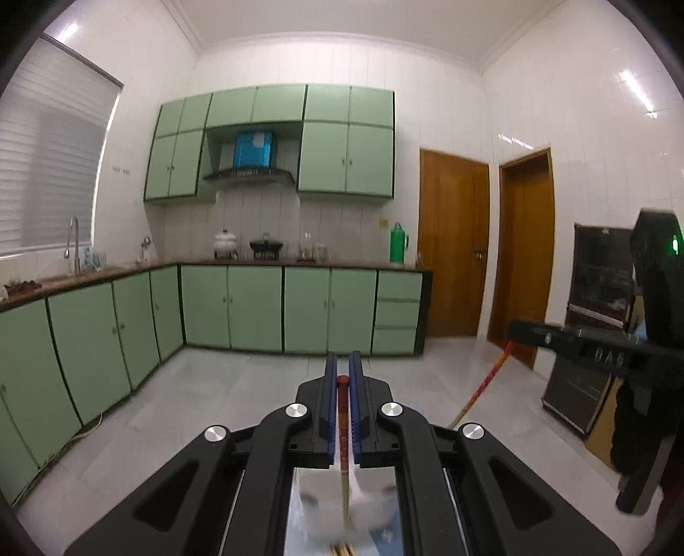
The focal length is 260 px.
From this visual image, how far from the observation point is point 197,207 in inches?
92.45

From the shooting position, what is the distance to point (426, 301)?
2.103m

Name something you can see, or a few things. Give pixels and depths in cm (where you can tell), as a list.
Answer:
- dark cabinet [599, 321]
- red-topped chopstick [343, 432]
- white two-compartment utensil holder [364, 505]: 27.2 cm

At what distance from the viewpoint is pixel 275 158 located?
2255 millimetres

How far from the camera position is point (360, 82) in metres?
2.179

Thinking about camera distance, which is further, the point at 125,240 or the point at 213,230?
the point at 213,230

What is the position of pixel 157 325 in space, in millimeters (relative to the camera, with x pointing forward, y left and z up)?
(1602, 1380, -261)

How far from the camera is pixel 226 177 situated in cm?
189.9

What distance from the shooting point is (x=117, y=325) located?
111.0 centimetres

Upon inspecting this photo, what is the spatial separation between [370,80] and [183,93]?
215.8cm

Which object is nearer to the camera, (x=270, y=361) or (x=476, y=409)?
(x=476, y=409)

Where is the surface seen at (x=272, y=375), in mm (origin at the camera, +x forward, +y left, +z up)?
(1794, 509, -614)

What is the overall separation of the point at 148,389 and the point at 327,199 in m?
2.175

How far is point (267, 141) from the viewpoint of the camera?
2.021 meters

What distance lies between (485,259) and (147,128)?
12.638 feet

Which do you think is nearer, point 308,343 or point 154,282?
point 154,282

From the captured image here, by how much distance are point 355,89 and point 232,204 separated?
1.624 m

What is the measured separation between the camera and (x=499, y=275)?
2.529 m
